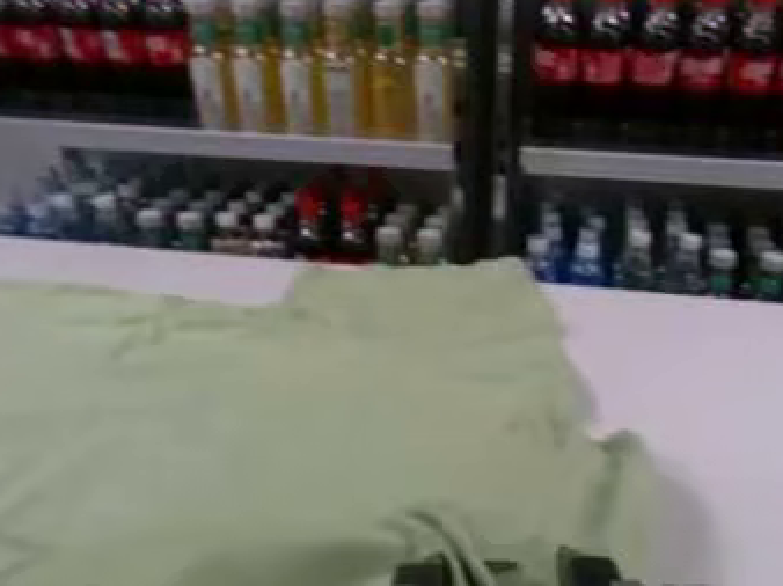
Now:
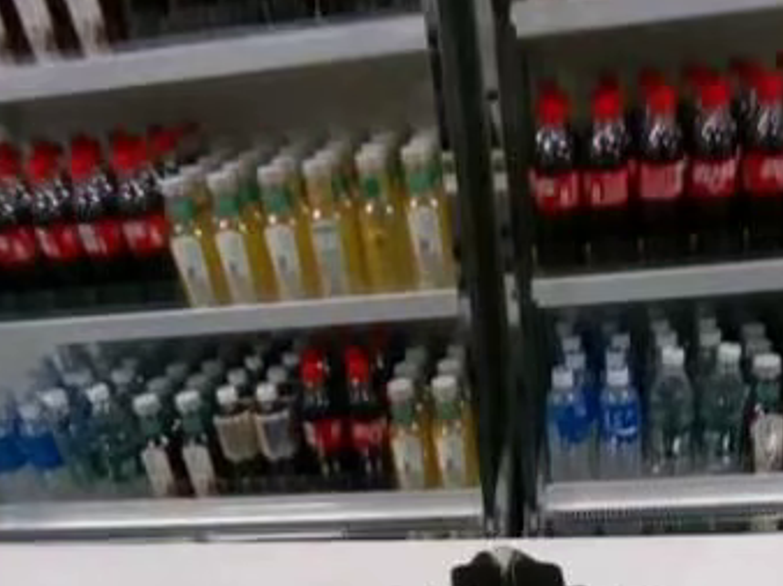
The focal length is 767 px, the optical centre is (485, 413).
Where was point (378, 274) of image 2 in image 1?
[382, 120]
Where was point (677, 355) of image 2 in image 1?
[645, 238]
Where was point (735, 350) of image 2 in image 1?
[696, 240]
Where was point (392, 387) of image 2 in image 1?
[381, 232]
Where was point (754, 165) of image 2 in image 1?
[738, 65]
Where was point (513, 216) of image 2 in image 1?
[512, 86]
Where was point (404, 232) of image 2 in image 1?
[411, 84]
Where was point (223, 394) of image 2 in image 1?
[223, 218]
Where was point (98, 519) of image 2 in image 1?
hidden
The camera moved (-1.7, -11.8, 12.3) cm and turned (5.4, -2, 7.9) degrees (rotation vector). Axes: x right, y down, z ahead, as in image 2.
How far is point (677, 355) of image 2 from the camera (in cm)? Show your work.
In image 1: (645, 238)
Lens distortion: small
With the camera's turn undone = (645, 238) rotated by (-5.4, 2, -7.9) degrees = (649, 290)
Disparity in y = 290 - 355 = -65 px
Pixels from centre = 290 - 413 = -123 px
Depth = (focal length · move down - pixels from centre · move ahead) / disparity = (767 · (-11.8) - (-123) · 12.3) / (-65) = (-9050.6 - (-1512.9)) / (-65) = -7537.7 / (-65) = 116.0 cm
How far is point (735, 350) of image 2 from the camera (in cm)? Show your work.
In image 1: (696, 240)
Lens distortion: small
With the camera's turn undone = (696, 240) rotated by (-5.4, 2, -7.9) degrees = (700, 284)
Disparity in y = 284 - 350 = -66 px
Pixels from centre = 284 - 413 = -129 px
Depth = (focal length · move down - pixels from centre · move ahead) / disparity = (767 · (-11.8) - (-129) · 12.3) / (-66) = (-9050.6 - (-1586.7)) / (-66) = -7463.9 / (-66) = 113.1 cm
